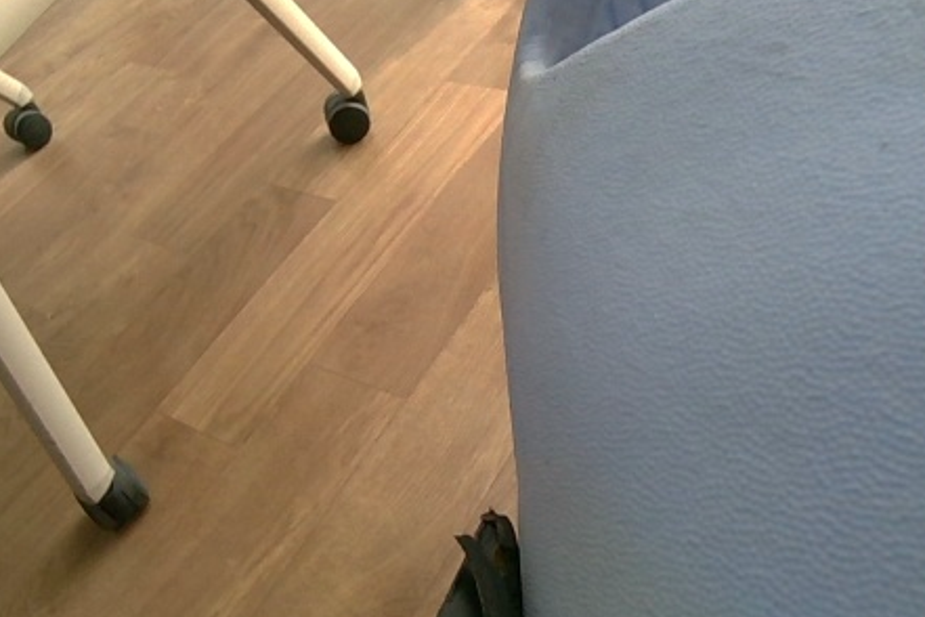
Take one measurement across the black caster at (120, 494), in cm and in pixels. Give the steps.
True size ≈ 4.8 cm
Edges: (99, 523), (136, 475)
Size in pixels = √((136 − 99)² + (523 − 475)²) = 61 px
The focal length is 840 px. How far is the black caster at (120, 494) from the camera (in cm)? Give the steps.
Distance from the camera = focal length × true size / size in pixels = 840 × 4.8 / 61 = 66.1 cm
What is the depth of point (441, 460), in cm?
67.0
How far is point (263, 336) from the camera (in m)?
0.804
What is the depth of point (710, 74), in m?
0.069
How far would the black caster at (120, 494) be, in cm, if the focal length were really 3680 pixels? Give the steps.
Distance from the camera = focal length × true size / size in pixels = 3680 × 4.8 / 61 = 289.6 cm
